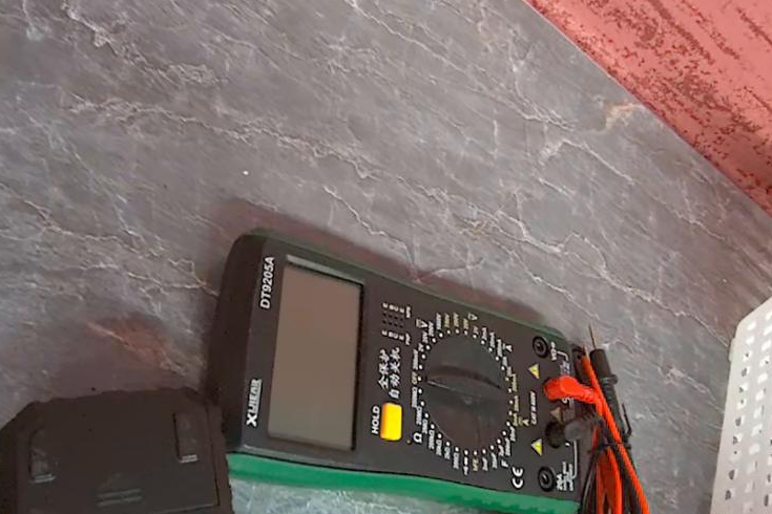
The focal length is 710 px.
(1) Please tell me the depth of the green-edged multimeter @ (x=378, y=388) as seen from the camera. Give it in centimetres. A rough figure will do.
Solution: 27 centimetres
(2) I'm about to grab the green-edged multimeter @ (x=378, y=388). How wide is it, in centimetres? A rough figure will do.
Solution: 8 centimetres
